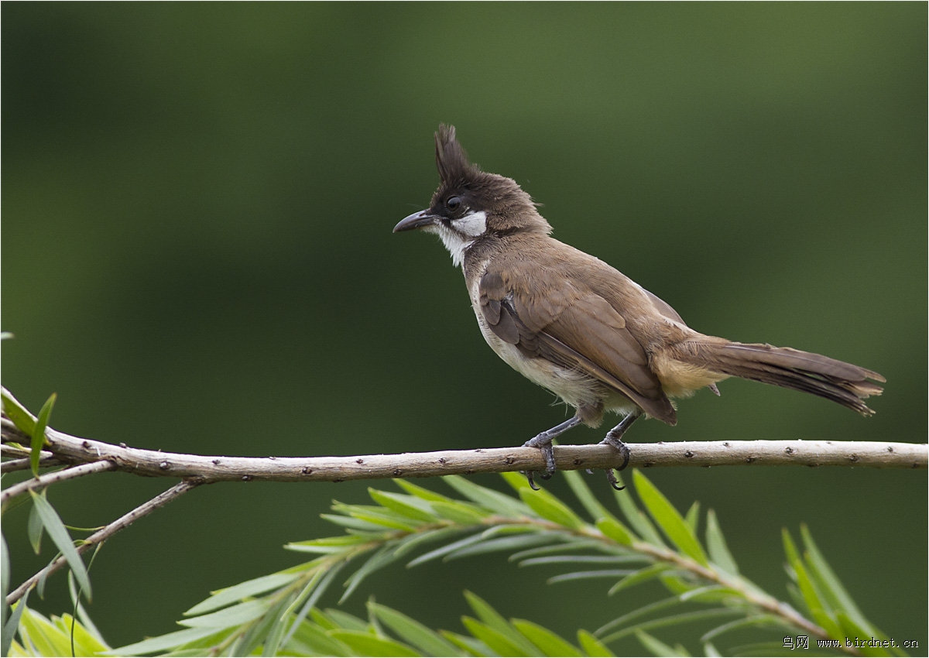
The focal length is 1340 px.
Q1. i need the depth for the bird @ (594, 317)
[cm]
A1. 49.2 centimeters.

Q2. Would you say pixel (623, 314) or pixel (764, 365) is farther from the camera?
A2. Pixel (623, 314).

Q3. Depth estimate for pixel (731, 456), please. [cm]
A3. 38.7 centimeters.

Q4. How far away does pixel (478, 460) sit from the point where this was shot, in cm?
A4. 37.7 centimeters.

